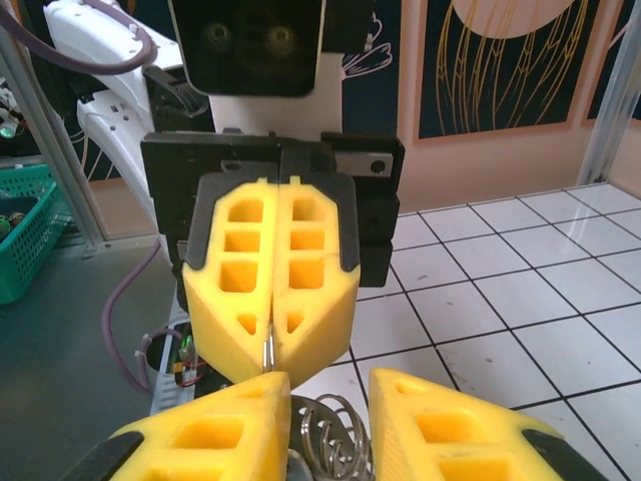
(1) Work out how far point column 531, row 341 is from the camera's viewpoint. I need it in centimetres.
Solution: 47.3 centimetres.
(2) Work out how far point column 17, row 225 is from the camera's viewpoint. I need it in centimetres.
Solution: 57.6 centimetres.
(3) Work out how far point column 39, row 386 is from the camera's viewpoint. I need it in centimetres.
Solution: 46.8 centimetres.
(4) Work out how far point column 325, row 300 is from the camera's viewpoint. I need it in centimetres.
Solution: 10.8 centimetres.
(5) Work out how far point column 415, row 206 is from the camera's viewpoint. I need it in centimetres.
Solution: 77.8 centimetres.
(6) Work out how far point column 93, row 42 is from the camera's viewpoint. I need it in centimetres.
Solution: 32.7 centimetres.
